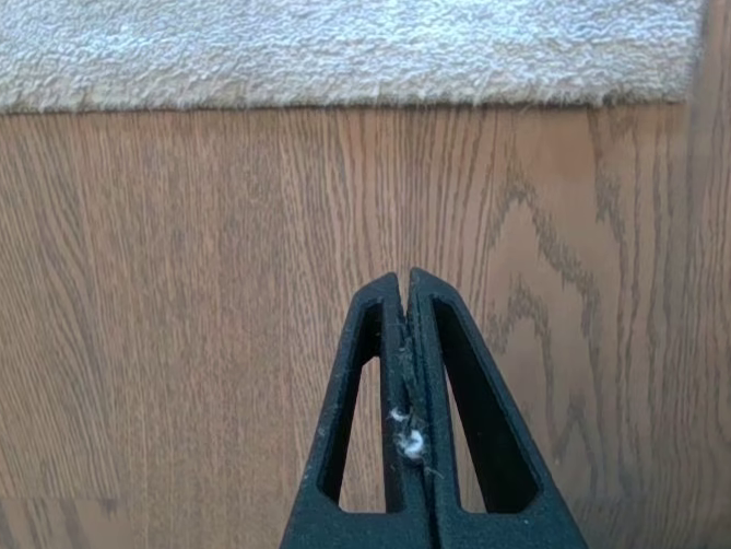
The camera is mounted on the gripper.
**Question:** Please tell me the depth of the spot at [358, 255] as seen from the camera. Measure in inches.
**Answer:** 17.6in

**Question:** Please tell me the depth of the spot at [314, 223] as seen from the camera. Measure in inches.
**Answer:** 17.3in

**Question:** Please tell me the depth of the spot at [83, 300] as seen from the camera. Measure in inches.
**Answer:** 17.9in

**Question:** Please tell me the depth of the spot at [422, 80] as seen from the camera. Measure in inches.
**Answer:** 15.5in

**Question:** Please tell me the depth of the spot at [535, 215] as seen from the camera. Measure in inches.
**Answer:** 17.3in

**Question:** Please tell me the depth of the spot at [589, 73] as seen from the camera. Measure in inches.
**Answer:** 15.5in

